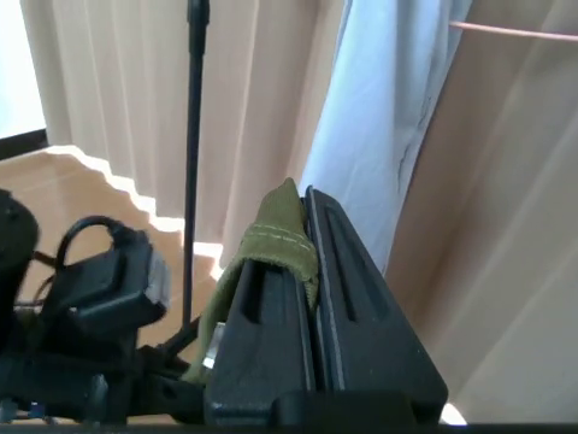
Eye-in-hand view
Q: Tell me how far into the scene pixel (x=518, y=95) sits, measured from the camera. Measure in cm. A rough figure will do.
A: Approx. 54 cm
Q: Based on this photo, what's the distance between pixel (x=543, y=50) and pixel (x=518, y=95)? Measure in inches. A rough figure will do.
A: Approx. 2 in
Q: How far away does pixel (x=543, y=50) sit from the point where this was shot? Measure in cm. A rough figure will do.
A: Approx. 50 cm
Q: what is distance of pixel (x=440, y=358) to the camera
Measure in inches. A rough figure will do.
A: Approx. 31 in
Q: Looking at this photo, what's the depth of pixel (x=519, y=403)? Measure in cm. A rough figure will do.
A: Approx. 73 cm
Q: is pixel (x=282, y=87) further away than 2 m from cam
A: No
